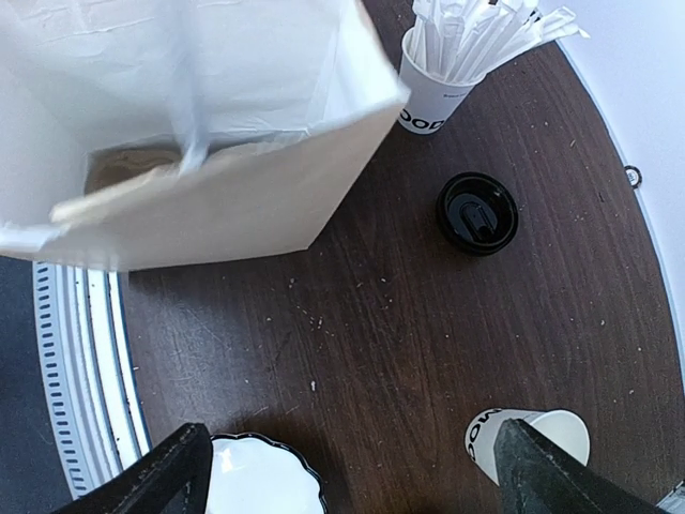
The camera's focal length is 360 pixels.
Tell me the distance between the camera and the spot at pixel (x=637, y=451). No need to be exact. ~34 centimeters
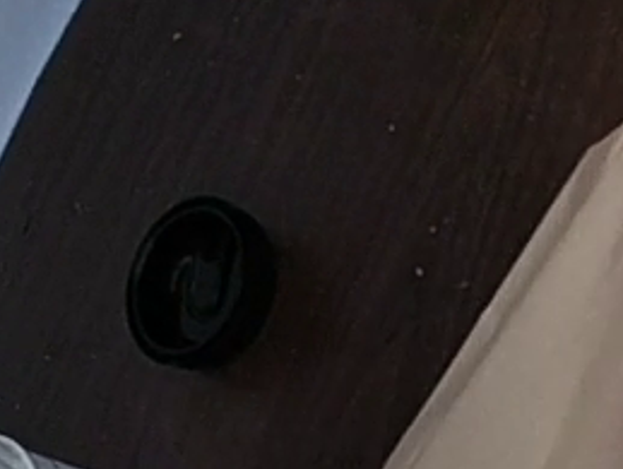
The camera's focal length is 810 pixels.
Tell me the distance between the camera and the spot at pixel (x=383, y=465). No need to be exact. ~35 centimeters
